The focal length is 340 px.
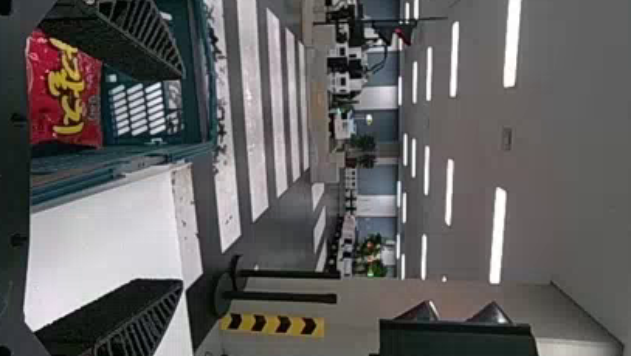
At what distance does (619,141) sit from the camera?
7.003 ft

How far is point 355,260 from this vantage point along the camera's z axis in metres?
10.13

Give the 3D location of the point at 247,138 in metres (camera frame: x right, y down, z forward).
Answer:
(-0.633, -0.367, 3.118)

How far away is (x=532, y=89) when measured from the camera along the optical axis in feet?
10.52

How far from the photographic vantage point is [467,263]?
5144 millimetres

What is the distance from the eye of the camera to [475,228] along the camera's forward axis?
4.86 meters

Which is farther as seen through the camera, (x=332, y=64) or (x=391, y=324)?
(x=332, y=64)

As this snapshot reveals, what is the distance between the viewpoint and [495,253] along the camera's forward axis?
157.86 inches

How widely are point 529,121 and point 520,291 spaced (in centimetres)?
162.8

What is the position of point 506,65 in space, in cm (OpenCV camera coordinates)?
(212.6, -125.6, 375.1)

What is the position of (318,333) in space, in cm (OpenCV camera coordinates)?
(2.2, 111.0, 238.0)

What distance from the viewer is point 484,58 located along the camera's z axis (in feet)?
14.62

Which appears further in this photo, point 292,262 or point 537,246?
point 292,262

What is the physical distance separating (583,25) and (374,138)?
10.34 metres

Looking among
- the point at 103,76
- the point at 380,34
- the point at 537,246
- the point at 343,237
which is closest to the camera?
the point at 103,76

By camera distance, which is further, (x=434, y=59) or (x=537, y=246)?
(x=434, y=59)

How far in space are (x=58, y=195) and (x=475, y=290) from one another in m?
3.15

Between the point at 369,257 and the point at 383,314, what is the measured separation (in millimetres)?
7879

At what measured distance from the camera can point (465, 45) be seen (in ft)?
17.18

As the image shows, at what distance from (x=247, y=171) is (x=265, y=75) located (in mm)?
1231

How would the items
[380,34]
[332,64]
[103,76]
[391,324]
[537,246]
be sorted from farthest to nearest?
[332,64] → [380,34] → [537,246] → [391,324] → [103,76]

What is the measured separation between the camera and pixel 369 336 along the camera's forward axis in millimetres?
2365

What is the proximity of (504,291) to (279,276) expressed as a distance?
1.86m
